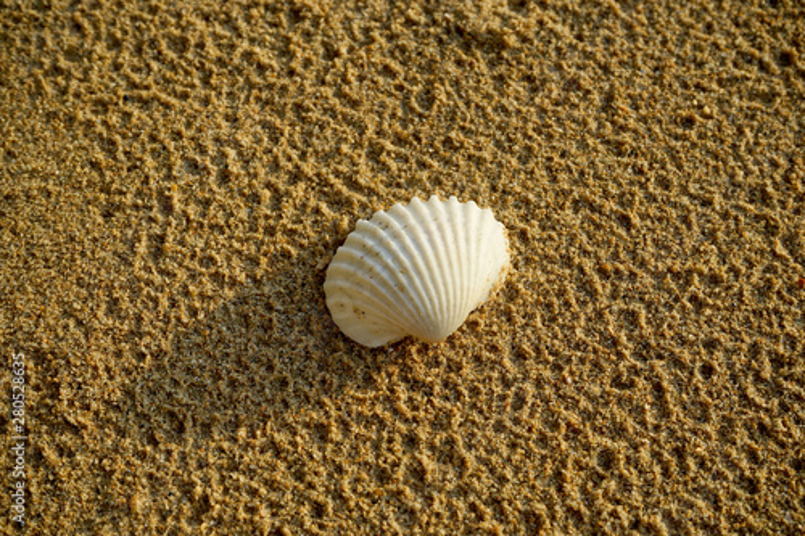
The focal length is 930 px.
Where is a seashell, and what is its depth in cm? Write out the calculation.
Location: (416, 271)
Edges: (330, 311), (504, 229)
Span in pixels = sqrt((504 - 330)**2 + (311 - 229)**2) = 192 px
Real span ~ 3.9 cm
Distance = focal length * real span / span in pixels = 930 * 3.9 / 192 = 18.9 cm
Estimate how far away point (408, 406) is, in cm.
19.0
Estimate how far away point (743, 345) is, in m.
0.192
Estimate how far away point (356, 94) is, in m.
0.207
